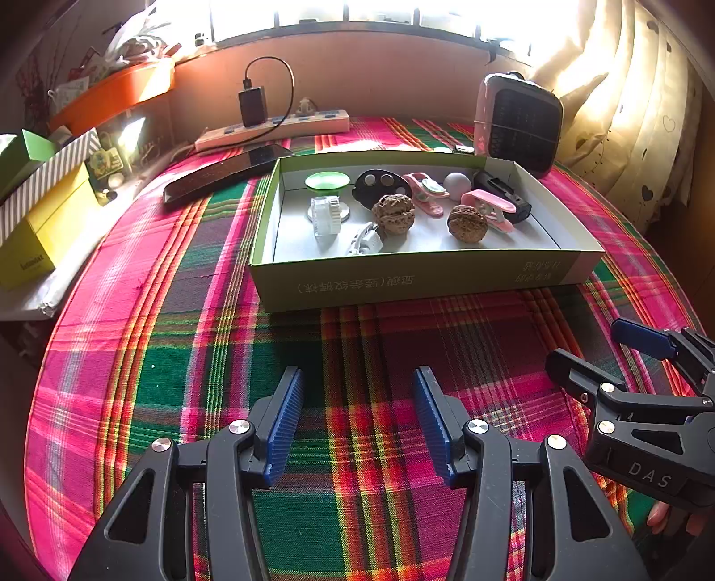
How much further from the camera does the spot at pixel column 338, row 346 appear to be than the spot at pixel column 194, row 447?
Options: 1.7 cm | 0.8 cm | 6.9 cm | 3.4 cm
6.9 cm
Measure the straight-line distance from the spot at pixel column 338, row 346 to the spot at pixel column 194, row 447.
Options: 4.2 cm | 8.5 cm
8.5 cm
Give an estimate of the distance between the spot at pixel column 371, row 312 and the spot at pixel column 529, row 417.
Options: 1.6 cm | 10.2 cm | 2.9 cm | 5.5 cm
10.2 cm
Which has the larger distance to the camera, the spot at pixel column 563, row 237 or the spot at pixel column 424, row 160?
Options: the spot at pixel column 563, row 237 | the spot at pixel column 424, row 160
the spot at pixel column 424, row 160
